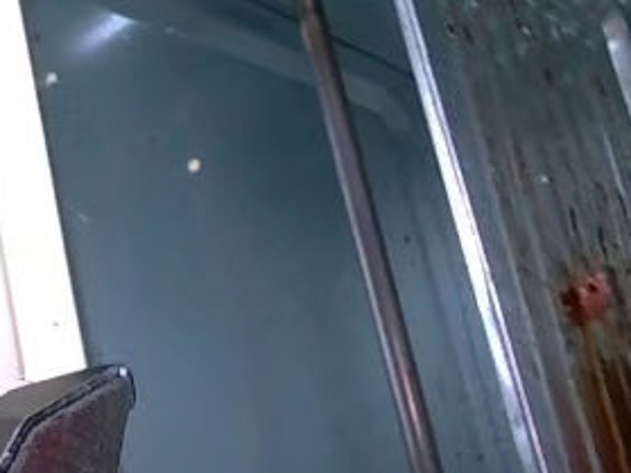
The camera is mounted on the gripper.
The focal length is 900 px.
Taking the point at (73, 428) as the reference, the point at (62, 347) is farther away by three centimetres.
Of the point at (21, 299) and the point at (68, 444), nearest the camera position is the point at (68, 444).
